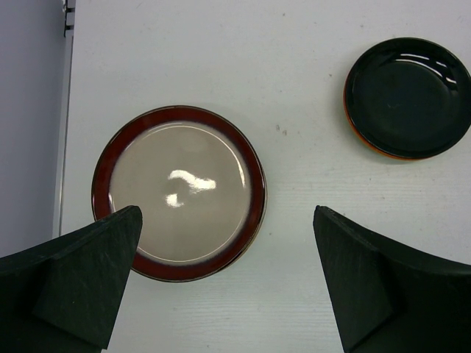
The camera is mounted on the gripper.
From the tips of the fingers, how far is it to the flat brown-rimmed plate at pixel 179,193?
21.6cm

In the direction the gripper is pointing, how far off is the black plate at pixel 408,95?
21.7cm

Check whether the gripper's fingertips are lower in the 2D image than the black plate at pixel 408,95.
yes

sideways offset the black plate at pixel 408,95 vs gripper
21.5cm right

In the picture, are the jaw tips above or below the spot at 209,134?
below

